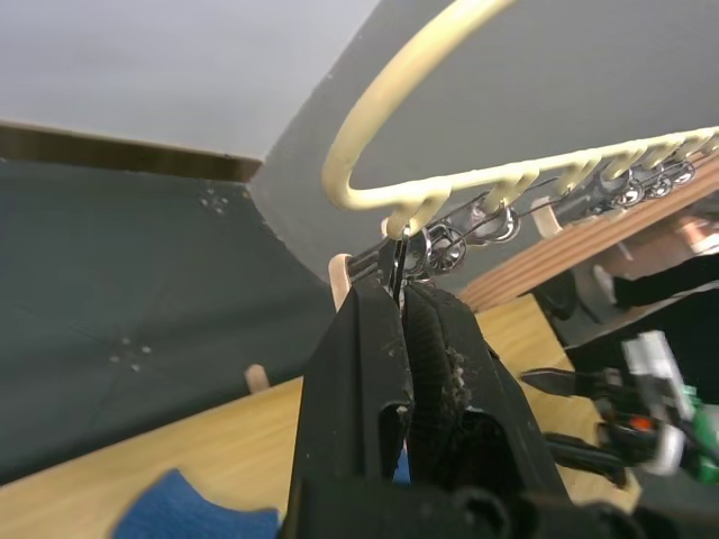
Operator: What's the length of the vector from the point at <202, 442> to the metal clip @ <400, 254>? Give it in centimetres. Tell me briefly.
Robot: The 3D distance between the point at <202, 442> and the metal clip @ <400, 254> comes to 21.1 centimetres.
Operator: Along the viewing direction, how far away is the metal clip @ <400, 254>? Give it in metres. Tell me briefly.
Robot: The distance from the camera to the metal clip @ <400, 254> is 0.101 metres.
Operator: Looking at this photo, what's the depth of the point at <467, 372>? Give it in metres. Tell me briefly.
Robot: The depth of the point at <467, 372> is 0.068 metres.
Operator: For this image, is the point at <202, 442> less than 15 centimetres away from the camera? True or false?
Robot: false
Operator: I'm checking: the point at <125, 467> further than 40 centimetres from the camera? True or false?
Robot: false
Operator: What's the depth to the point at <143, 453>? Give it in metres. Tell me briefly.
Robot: The camera is separated from the point at <143, 453> by 0.241 metres.
